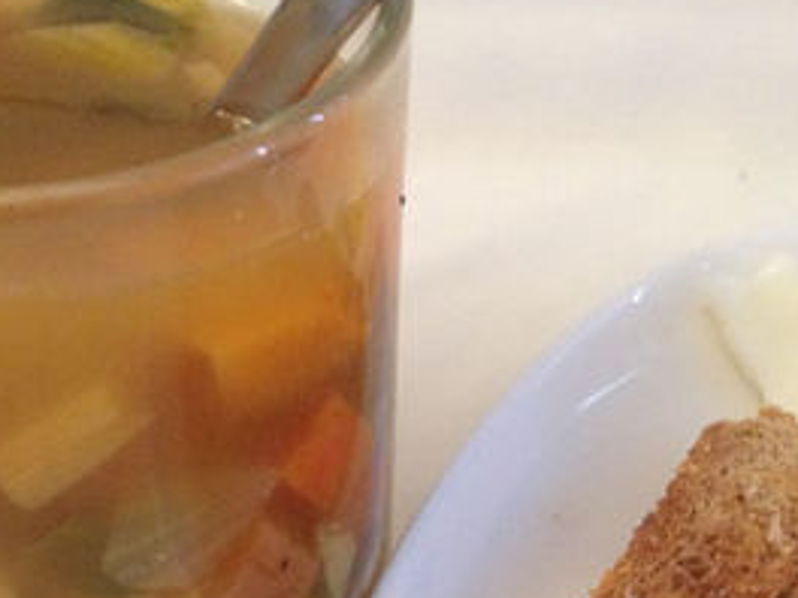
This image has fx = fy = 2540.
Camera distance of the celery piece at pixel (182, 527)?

26.6 cm

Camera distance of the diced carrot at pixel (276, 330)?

26.1 cm

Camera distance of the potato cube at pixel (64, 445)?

25.6 cm

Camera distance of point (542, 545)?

31.7 cm

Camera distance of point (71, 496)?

25.9 cm

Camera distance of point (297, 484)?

27.5 cm

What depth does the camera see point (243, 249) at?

25.2 cm

